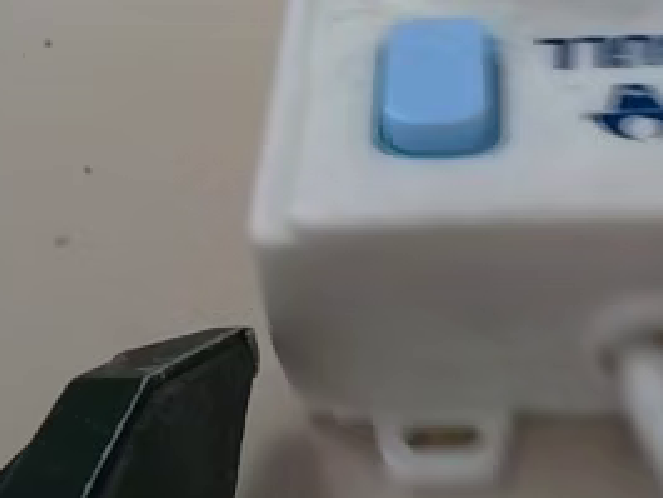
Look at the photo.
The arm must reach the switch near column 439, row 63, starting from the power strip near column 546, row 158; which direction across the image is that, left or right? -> left
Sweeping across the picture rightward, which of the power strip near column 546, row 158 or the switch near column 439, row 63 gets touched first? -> the switch
